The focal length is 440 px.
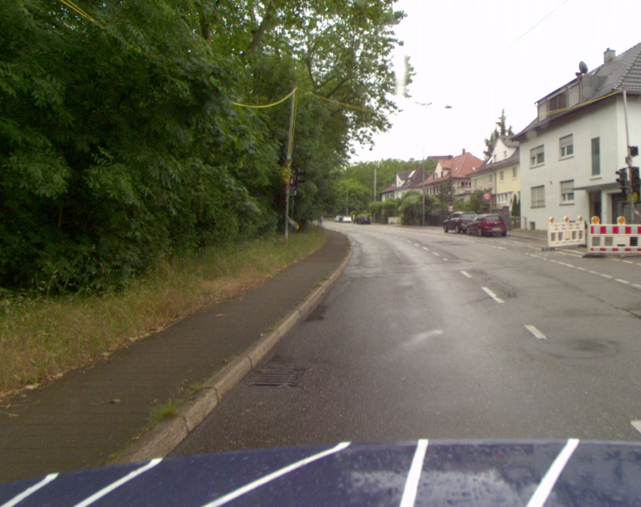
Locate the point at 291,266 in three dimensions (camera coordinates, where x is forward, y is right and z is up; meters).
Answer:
(13.58, -0.69, -0.37)

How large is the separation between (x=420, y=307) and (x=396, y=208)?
64.6 m

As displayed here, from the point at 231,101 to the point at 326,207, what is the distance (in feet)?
70.7

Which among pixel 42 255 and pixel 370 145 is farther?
pixel 370 145

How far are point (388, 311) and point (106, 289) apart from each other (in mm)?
4531

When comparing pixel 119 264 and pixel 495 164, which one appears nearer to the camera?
pixel 119 264

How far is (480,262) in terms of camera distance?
44.8 ft

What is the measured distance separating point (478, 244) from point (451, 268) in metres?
9.12

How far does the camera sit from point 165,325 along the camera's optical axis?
6.88 meters

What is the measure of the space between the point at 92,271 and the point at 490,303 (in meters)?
6.54

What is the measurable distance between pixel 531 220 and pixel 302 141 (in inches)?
864

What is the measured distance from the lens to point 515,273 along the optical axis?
1118 cm

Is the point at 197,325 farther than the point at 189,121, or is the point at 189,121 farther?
the point at 197,325

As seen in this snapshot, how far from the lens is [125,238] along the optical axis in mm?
7572

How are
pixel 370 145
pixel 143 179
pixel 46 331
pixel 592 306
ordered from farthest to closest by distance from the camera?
pixel 370 145 → pixel 592 306 → pixel 143 179 → pixel 46 331

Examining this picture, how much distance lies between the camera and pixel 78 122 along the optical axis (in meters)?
7.01

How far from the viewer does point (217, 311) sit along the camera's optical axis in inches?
316

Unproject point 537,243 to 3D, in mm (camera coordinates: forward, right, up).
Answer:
(20574, 10946, 423)

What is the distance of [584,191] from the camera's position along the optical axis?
2378 centimetres

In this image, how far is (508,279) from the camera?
33.1 ft

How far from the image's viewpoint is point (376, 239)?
1117 inches

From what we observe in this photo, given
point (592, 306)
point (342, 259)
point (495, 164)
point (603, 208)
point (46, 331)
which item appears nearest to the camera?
point (46, 331)

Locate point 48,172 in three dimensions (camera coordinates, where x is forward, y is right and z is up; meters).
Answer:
(5.97, -3.01, 0.97)
